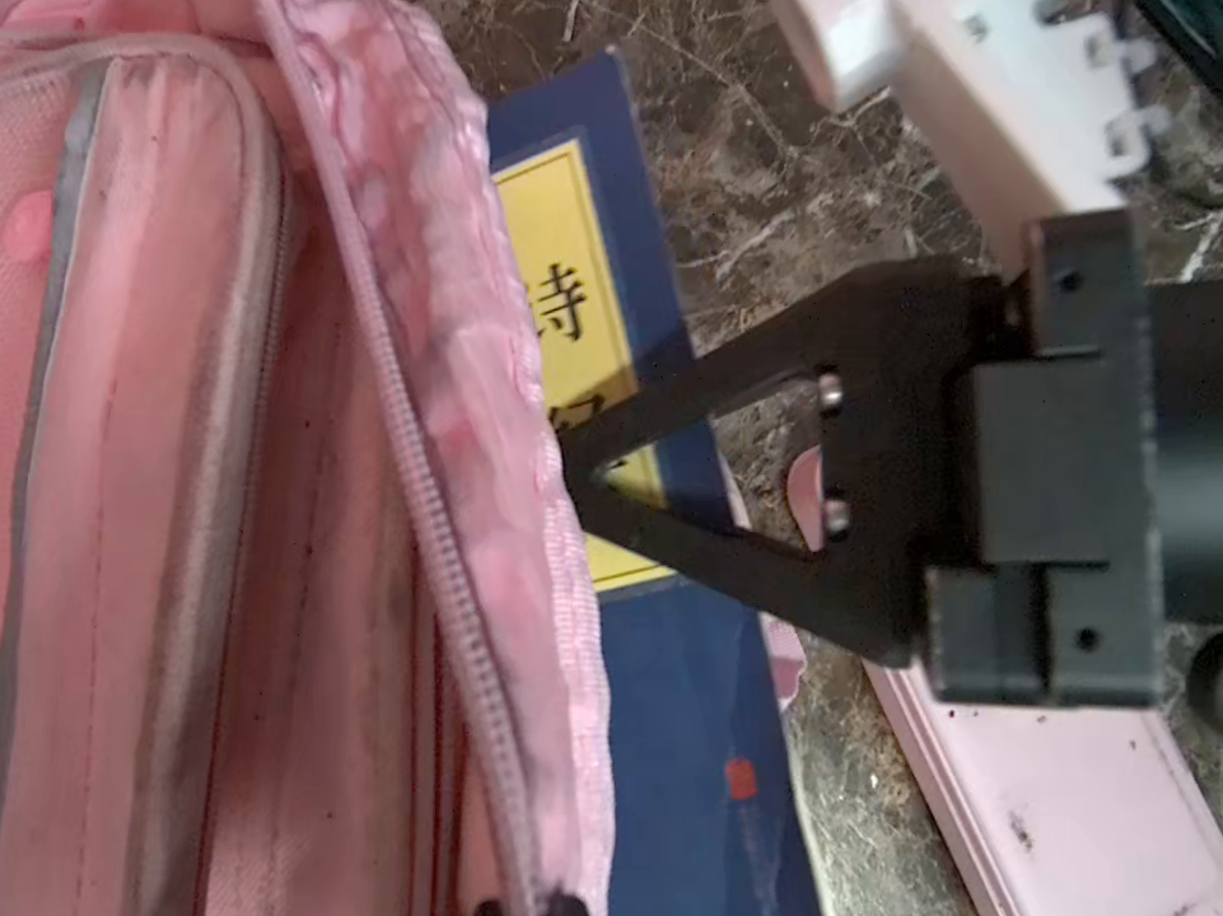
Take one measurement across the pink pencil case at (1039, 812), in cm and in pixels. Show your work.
True span ≈ 9.4 cm
Endpoints: (952, 854), (1178, 748)
Apparent span = √((1178 - 952)² + (854 - 748)²) = 250 px
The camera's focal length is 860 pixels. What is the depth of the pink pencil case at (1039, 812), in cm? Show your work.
Depth = focal length × true span / apparent span = 860 × 9.4 / 250 = 32.3 cm
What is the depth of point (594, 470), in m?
0.18
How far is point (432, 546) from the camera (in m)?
0.10
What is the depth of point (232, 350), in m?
0.15
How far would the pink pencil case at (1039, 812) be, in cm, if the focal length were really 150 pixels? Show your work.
Depth = focal length × true span / apparent span = 150 × 9.4 / 250 = 5.6 cm
